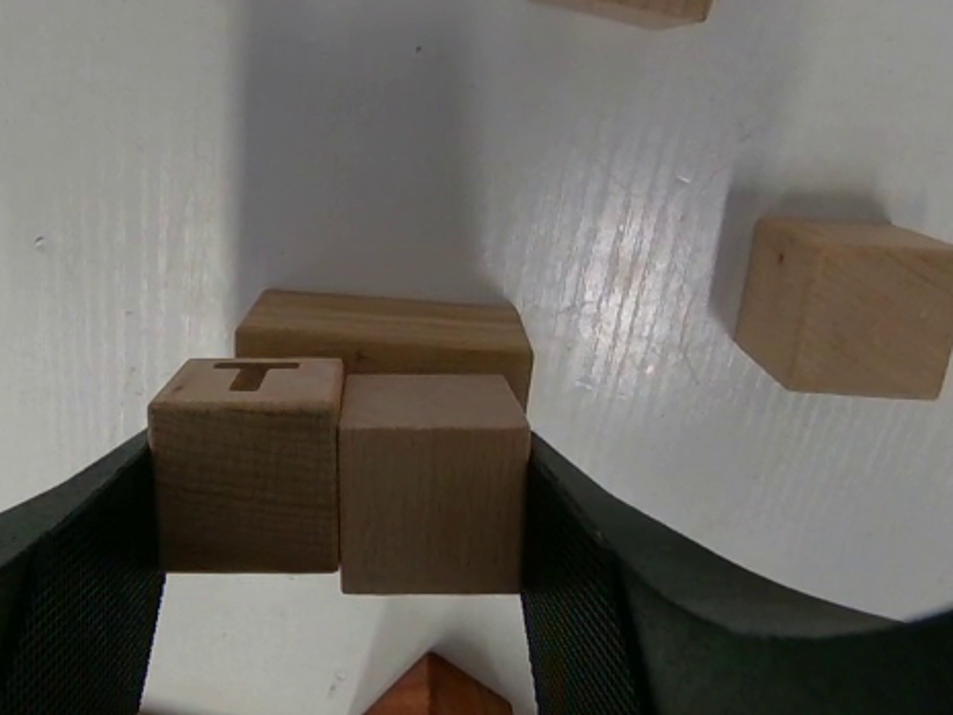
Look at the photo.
Q1. How wide is the plain cube at (431, 445), for grasping purposes?
A1. 2.9 cm

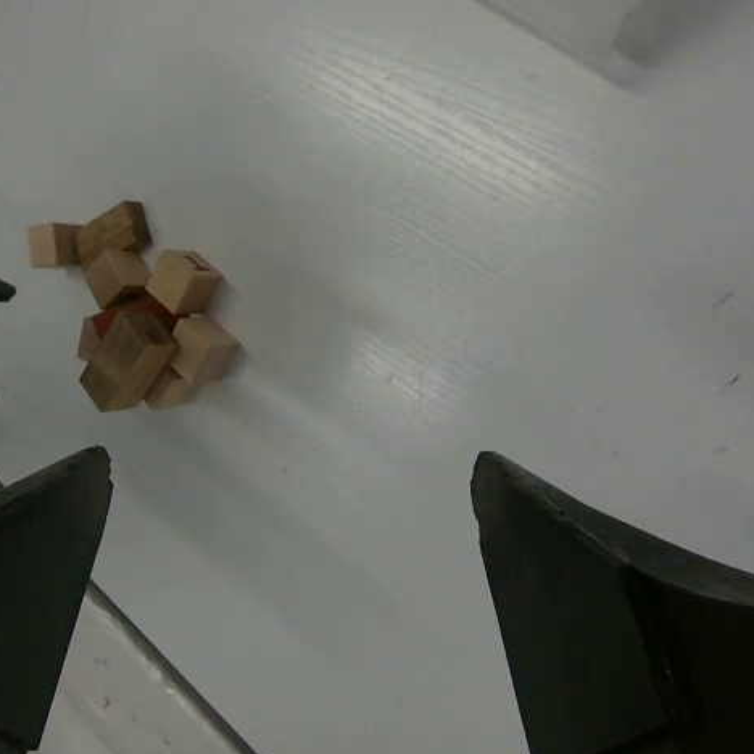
Q2. How wide is the rectangular block at (136, 350), for grasping purposes?
A2. 3.8 cm

